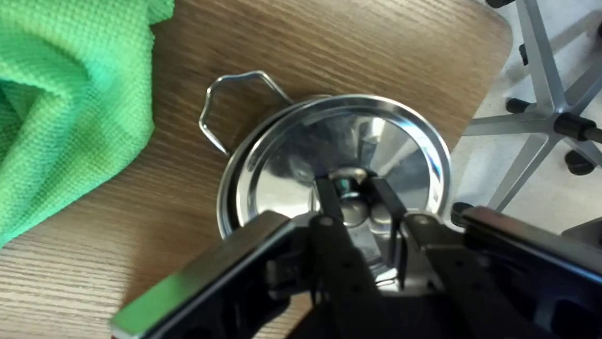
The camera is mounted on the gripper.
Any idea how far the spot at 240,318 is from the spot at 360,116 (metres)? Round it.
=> Best guess: 0.11 metres.
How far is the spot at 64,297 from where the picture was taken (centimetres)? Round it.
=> Its depth is about 20 centimetres.
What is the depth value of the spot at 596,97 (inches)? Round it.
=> It's about 48 inches away.
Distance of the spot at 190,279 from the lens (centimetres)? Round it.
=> 10 centimetres from the camera.
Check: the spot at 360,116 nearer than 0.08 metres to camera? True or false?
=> false
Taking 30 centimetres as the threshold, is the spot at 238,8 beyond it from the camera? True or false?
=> false
